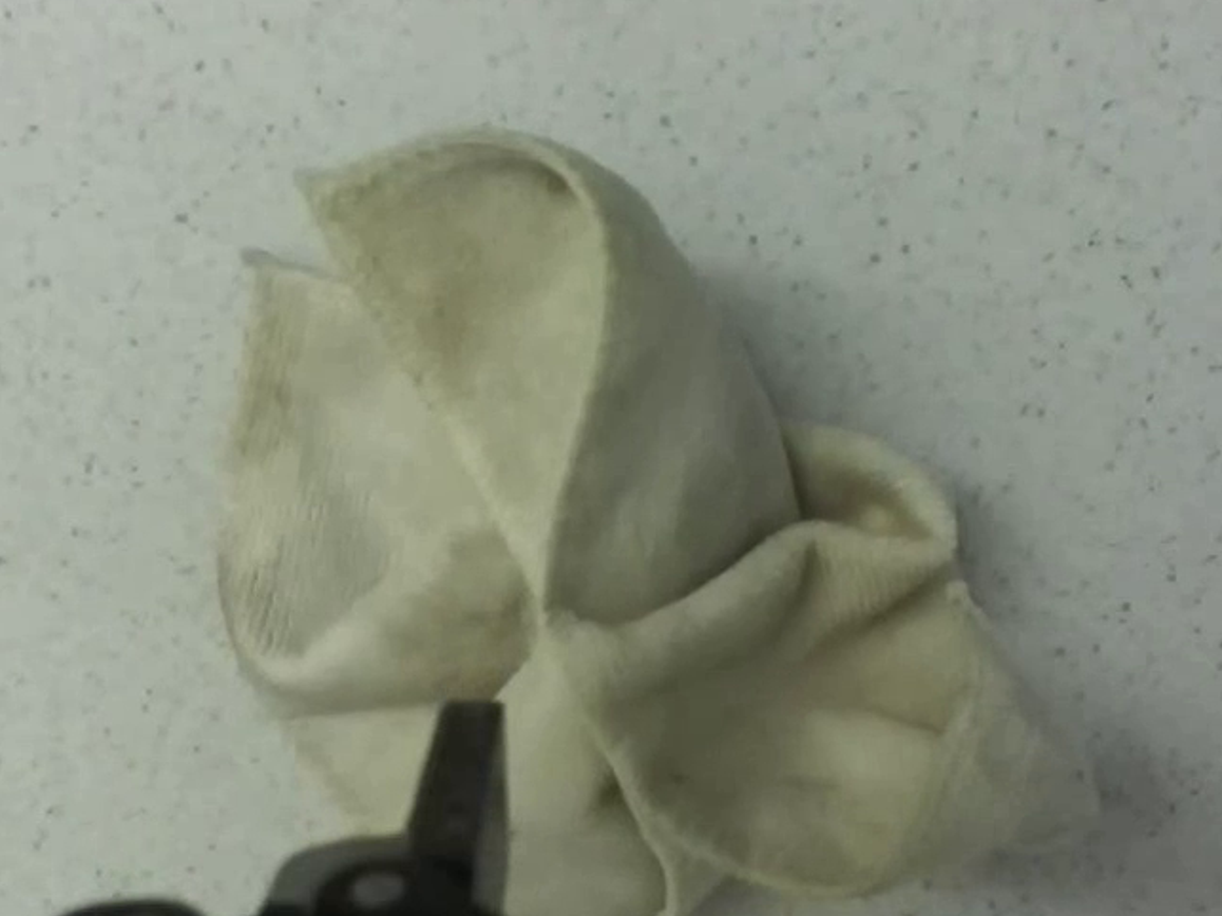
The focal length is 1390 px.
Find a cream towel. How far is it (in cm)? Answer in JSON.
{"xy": [544, 531], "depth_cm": 23.0}
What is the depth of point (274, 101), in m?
0.284
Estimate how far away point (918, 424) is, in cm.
29.5
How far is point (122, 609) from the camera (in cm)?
31.5
